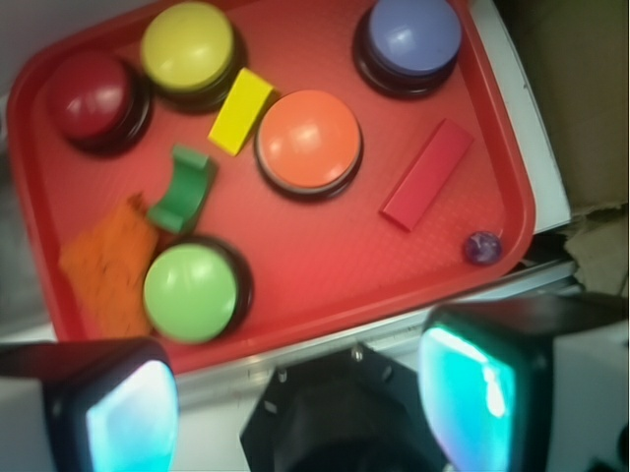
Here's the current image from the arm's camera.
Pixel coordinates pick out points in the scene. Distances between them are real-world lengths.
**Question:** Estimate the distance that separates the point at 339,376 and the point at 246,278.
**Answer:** about 0.103 meters

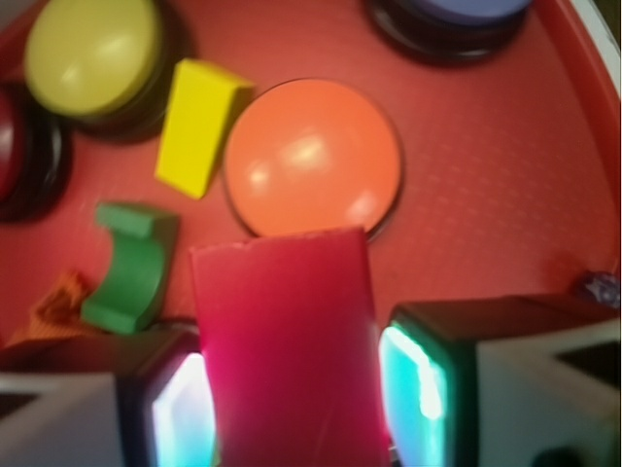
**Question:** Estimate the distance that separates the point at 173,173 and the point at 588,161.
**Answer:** about 0.218 meters

